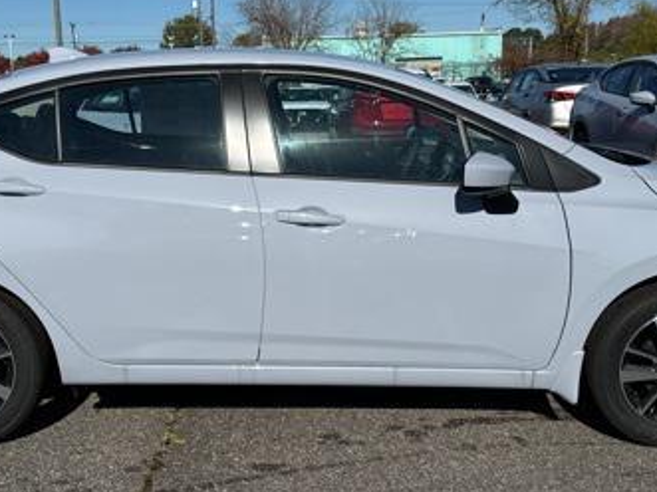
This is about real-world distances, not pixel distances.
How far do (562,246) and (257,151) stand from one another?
4.15ft

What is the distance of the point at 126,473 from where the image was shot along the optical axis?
3479 mm

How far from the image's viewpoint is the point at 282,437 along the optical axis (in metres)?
3.80

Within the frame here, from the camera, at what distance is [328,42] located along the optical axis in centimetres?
6174

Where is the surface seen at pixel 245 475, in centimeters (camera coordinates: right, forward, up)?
(-33, 347, -91)

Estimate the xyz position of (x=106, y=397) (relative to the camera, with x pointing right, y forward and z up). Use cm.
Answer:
(-109, 423, -74)

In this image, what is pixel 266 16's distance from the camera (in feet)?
176

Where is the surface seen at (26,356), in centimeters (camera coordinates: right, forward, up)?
(-124, 354, -45)

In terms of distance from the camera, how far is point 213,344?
3554mm

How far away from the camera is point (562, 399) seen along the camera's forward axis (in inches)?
158

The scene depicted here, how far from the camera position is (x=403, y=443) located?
3764 mm

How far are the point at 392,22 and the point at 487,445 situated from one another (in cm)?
6049

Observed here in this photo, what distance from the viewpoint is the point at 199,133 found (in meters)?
3.55

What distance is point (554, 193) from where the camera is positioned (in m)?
3.53

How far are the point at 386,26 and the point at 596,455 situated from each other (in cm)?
6021

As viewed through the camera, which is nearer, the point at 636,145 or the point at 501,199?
the point at 501,199

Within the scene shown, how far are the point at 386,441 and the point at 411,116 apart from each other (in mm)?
1388

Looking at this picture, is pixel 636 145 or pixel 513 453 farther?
pixel 636 145

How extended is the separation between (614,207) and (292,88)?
54.3 inches

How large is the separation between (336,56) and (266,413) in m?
1.65
